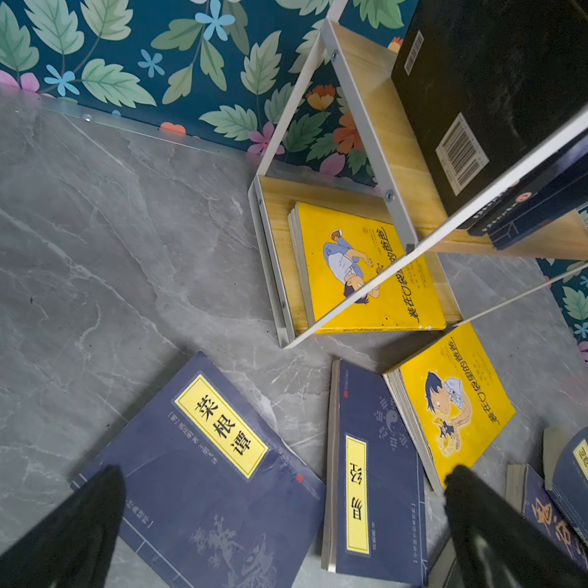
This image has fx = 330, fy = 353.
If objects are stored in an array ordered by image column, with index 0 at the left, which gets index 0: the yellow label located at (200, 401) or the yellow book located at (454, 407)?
the yellow label
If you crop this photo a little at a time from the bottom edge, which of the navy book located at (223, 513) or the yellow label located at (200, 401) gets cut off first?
the navy book
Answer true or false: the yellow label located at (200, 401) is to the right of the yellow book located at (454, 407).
false
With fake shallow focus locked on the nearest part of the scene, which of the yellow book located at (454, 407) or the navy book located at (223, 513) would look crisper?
the navy book
